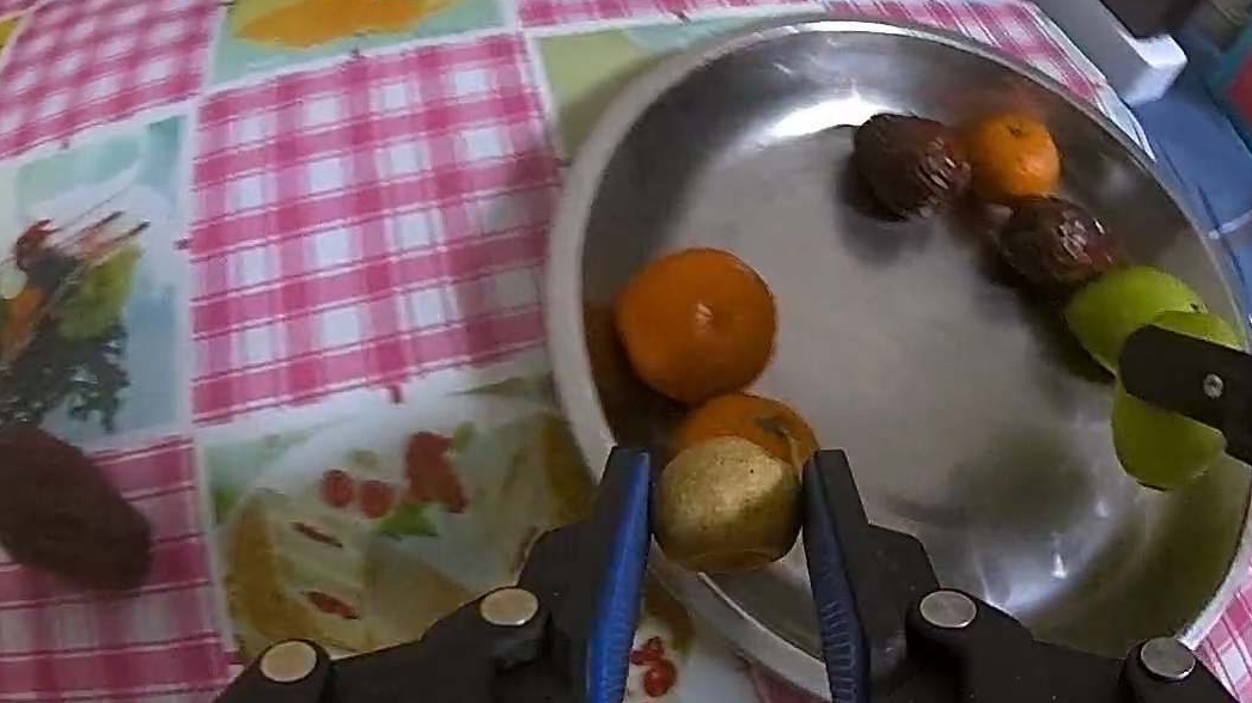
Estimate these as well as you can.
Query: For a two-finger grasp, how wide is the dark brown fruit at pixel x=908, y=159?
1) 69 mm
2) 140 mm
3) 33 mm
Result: 3) 33 mm
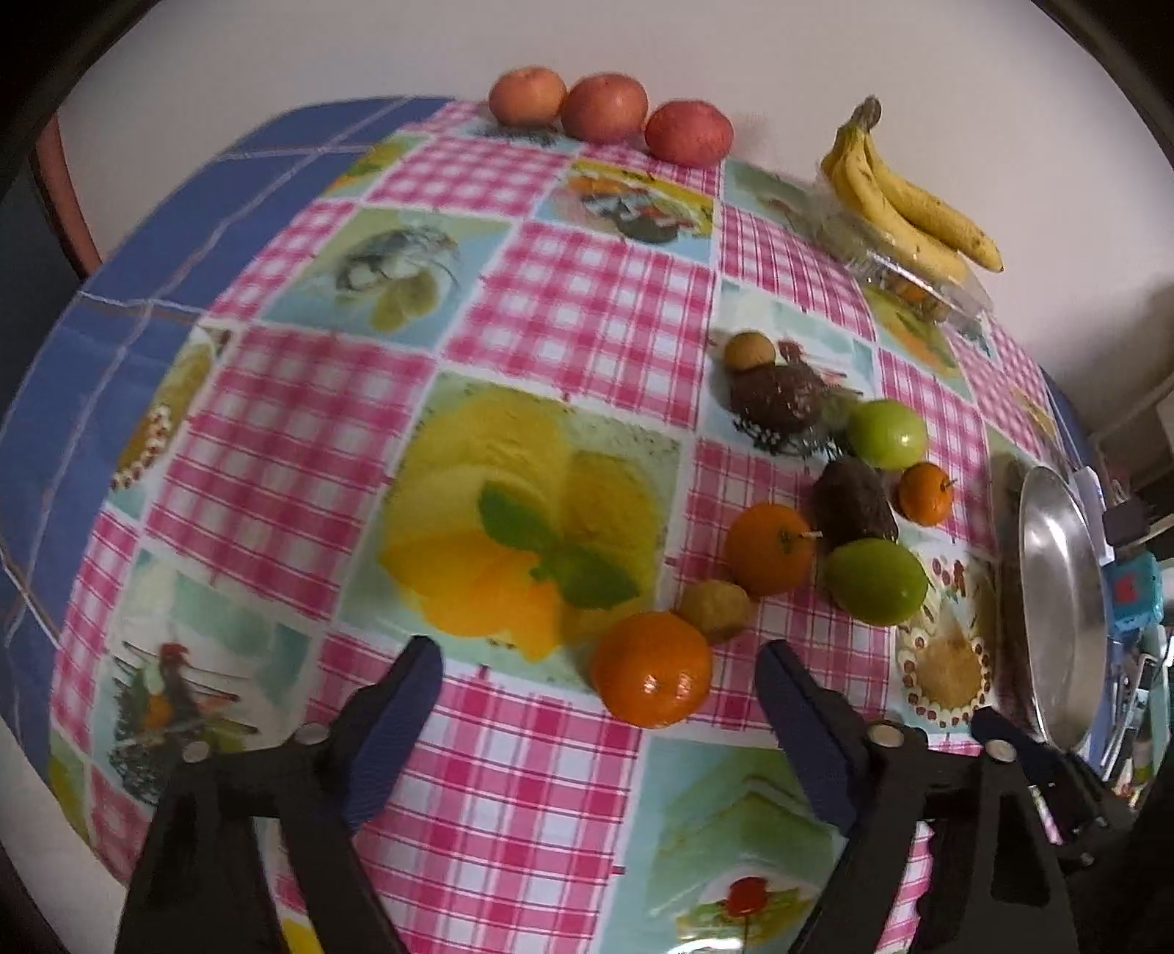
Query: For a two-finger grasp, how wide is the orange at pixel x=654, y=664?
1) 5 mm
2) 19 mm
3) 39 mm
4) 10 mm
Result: 3) 39 mm
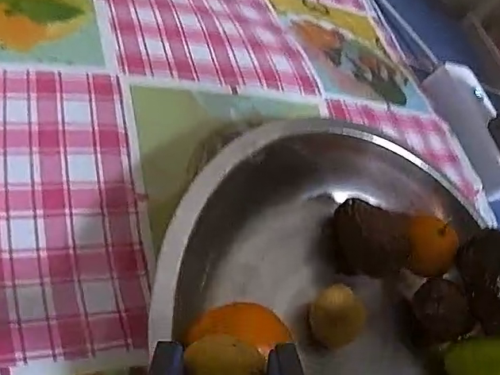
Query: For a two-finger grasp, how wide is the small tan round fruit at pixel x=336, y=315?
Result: 25 mm
